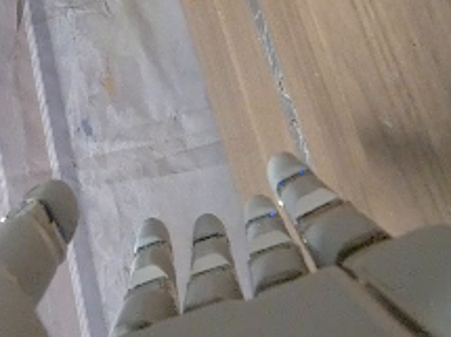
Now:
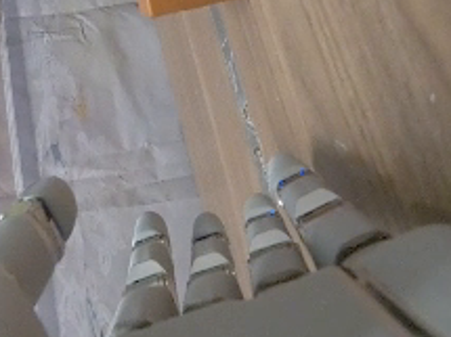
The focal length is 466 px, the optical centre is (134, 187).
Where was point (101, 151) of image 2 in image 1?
[131, 123]
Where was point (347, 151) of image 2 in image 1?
[391, 128]
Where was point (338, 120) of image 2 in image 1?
[382, 98]
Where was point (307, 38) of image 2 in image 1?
[350, 19]
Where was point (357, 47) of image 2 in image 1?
[404, 32]
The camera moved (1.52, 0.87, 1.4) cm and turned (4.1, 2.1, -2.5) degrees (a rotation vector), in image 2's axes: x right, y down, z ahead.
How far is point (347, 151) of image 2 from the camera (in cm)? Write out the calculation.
In image 1: (391, 128)
Lens distortion: small
Corrected for the turn = (391, 128) rotated by (-4.1, -2.1, 2.5) degrees = (369, 173)
Parallax in x = 369 - 347 = 22 px
Pixels from centre = 369 - 134 = 235 px
Depth = (focal length · move right - pixels from centre · move ahead) / parallax = (466 · 1.52 - 235 · 1.4) / 22 = (708.32 - 329) / 22 = 379.32 / 22 = 17.2 cm
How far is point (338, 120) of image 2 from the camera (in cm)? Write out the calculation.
In image 1: (382, 98)
Lens distortion: small, but non-square pixels can throw off triangulation
Depth ≈ 17.3 cm
